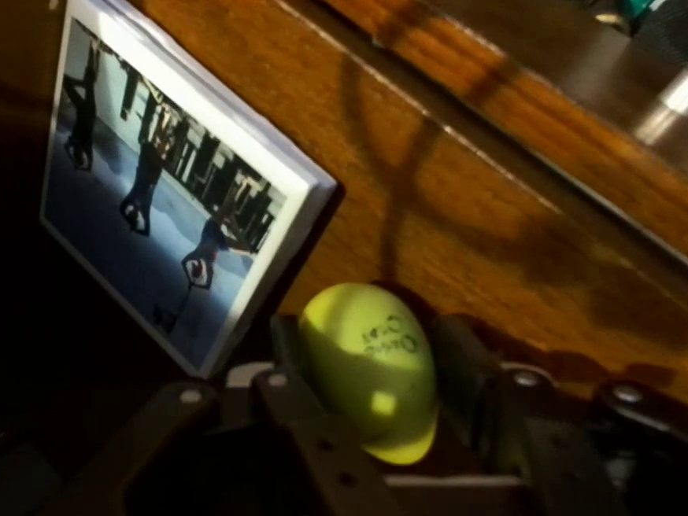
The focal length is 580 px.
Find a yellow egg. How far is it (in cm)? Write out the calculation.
Location: (362, 333)
Opposite edges: (350, 283), (395, 463)
Apparent span = √((395 − 350)² + (463 − 283)²) = 186 px
Actual span ≈ 5.1 cm
Depth = focal length × actual span ÷ apparent span = 580 × 5.1 ÷ 186 = 15.9 cm
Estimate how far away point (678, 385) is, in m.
0.142
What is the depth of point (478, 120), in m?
0.156
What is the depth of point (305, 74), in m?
0.170
